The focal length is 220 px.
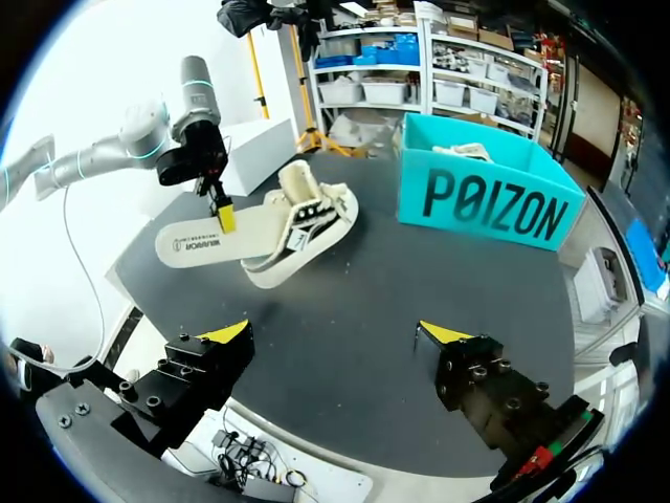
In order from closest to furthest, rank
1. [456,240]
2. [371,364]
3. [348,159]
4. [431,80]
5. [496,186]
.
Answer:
[371,364]
[496,186]
[456,240]
[348,159]
[431,80]

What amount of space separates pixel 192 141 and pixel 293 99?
2.245 meters

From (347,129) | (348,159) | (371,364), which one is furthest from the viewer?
(347,129)

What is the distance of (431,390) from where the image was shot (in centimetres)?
21.6

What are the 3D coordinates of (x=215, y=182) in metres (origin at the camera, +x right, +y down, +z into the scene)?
(-0.184, -0.101, 0.289)

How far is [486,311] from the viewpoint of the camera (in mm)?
272

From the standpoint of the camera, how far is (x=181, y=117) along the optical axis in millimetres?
236

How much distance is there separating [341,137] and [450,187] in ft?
8.006

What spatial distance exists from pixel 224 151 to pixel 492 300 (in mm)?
477

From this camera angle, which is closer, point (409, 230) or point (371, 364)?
point (371, 364)

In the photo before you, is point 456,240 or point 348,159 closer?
point 456,240

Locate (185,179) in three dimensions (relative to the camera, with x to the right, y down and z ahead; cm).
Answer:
(-23.3, -10.8, 27.2)

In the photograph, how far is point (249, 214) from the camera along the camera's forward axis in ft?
1.041

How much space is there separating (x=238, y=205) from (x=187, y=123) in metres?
0.312

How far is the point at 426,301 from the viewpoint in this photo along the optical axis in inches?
11.95

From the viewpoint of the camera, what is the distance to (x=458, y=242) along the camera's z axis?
14.62 inches

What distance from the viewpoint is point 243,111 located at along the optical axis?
1647mm

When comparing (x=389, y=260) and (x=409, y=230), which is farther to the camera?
(x=409, y=230)

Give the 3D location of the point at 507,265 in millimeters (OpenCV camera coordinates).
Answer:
(313, 30, 318)

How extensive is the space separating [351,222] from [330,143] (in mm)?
2096

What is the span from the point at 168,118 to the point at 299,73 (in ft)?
6.690

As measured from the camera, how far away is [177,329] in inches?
12.05

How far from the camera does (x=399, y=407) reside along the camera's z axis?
20.9cm
